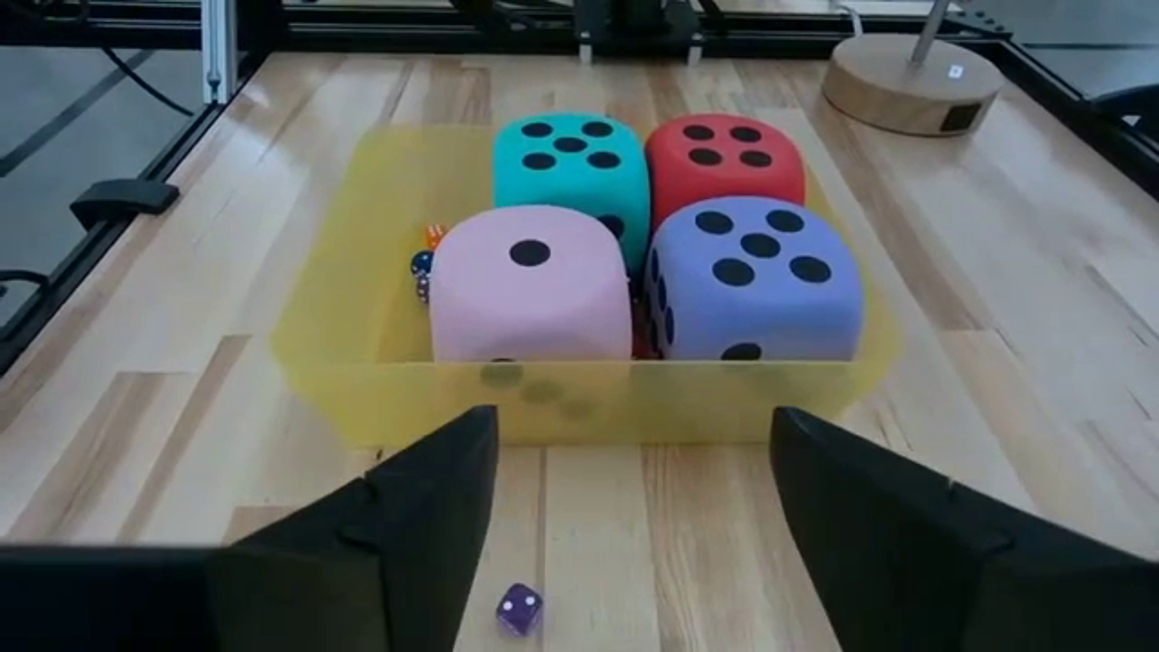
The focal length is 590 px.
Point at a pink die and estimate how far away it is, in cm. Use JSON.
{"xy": [529, 278], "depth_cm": 23.3}
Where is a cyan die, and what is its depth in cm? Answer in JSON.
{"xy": [569, 154], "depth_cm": 29.9}
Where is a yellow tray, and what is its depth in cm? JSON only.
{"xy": [352, 334], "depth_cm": 29.7}
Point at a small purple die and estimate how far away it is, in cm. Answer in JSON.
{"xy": [520, 605], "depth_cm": 21.5}
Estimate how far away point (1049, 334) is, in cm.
33.6
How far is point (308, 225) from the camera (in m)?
0.387
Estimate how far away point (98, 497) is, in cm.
25.2
